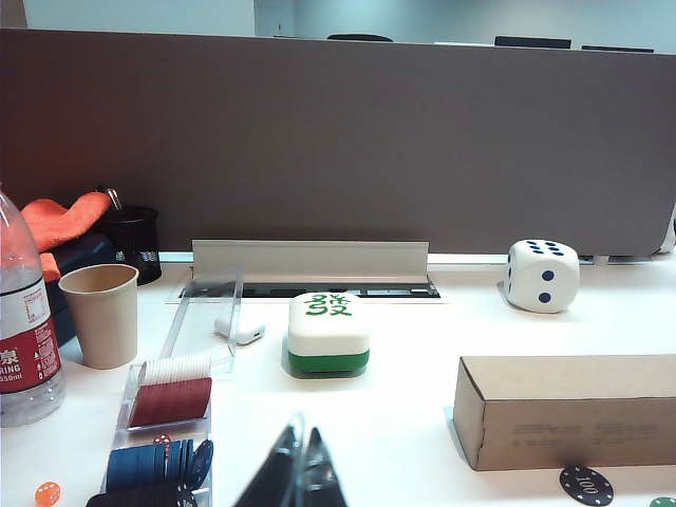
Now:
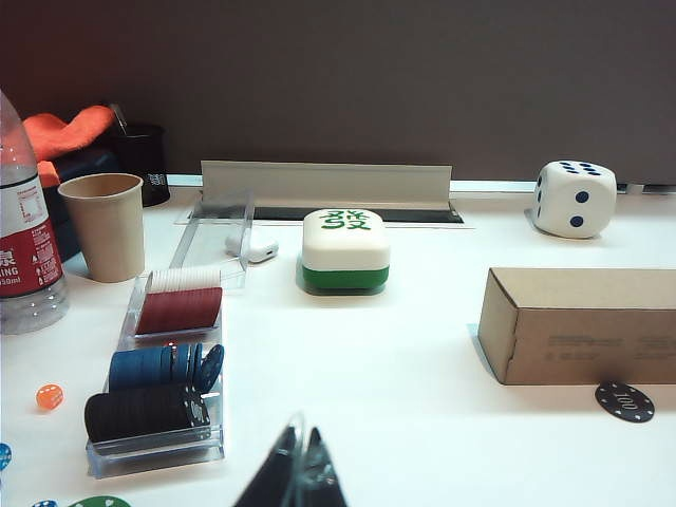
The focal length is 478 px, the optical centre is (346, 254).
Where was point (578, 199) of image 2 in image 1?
[544, 277]
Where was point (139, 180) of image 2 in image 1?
[135, 271]
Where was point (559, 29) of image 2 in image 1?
[520, 121]
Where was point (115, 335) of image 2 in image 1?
[110, 427]
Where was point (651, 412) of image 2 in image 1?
[610, 496]
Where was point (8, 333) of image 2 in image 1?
[7, 425]
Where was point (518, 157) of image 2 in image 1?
[489, 233]
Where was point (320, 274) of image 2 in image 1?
[305, 358]
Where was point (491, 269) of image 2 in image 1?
[462, 359]
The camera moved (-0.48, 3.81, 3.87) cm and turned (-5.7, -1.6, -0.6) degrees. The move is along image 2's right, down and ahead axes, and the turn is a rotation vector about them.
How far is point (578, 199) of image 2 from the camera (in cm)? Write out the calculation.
Same point in image 1: (544, 277)
Lens distortion: small
With the camera's turn undone = (544, 277) rotated by (5.7, 1.6, 0.6) degrees = (560, 232)
Disparity in y = 232 - 199 = 33 px
Pixels from centre = 232 - 254 = -22 px
Depth = (focal length · move down - pixels from centre · move ahead) / disparity = (478 · 3.81 - (-22) · 3.87) / 33 = (1821.18 - (-85.14)) / 33 = 1906.32 / 33 = 57.8 cm
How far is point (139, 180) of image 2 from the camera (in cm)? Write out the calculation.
Same point in image 1: (135, 271)
Lens distortion: small
With the camera's turn undone = (135, 271) rotated by (5.7, 1.6, 0.6) degrees = (151, 221)
Disparity in y = 221 - 180 = 41 px
Pixels from centre = 221 - 254 = -33 px
Depth = (focal length · move down - pixels from centre · move ahead) / disparity = (478 · 3.81 - (-33) · 3.87) / 41 = (1821.18 - (-127.71)) / 41 = 1948.89 / 41 = 47.5 cm
